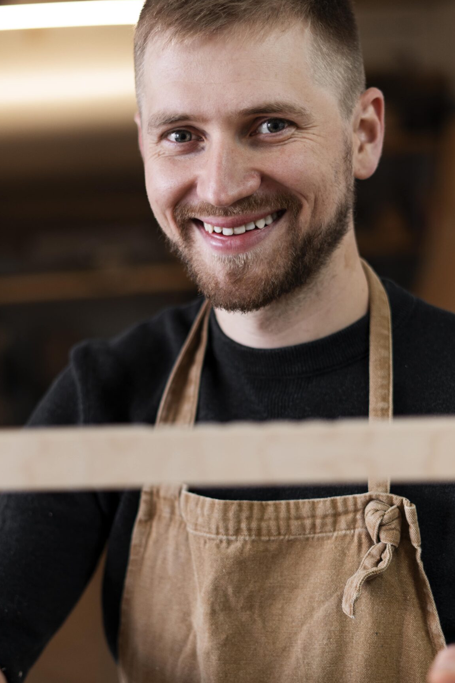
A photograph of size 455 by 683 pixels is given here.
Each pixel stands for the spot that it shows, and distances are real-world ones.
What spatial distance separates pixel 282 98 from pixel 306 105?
0.04m

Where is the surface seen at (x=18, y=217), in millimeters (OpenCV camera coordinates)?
(-889, -524, 3815)

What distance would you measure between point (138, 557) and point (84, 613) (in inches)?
91.8

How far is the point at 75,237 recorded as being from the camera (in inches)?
150

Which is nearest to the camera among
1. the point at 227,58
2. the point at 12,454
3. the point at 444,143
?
the point at 12,454

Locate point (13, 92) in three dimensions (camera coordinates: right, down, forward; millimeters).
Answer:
(-864, -1000, 3656)

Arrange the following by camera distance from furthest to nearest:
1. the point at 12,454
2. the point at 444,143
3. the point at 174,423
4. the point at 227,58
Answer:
1. the point at 444,143
2. the point at 174,423
3. the point at 227,58
4. the point at 12,454

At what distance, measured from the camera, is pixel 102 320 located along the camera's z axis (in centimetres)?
399

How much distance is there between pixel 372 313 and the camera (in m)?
1.22

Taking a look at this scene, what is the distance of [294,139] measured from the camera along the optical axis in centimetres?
110

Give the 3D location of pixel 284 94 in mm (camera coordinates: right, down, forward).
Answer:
(67, -286, 1058)

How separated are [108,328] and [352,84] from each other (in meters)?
2.92

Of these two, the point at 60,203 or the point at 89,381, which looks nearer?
the point at 89,381

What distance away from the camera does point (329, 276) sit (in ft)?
3.92

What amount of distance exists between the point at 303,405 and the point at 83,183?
2.79 m

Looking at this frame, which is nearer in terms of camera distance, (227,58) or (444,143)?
(227,58)

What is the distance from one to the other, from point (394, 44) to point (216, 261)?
3165 millimetres

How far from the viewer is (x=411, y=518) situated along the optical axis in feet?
3.50

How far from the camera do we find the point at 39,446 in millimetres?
700

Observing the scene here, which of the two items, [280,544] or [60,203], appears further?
[60,203]

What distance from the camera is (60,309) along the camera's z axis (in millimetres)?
3898

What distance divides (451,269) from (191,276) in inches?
95.7

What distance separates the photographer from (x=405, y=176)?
3.78m
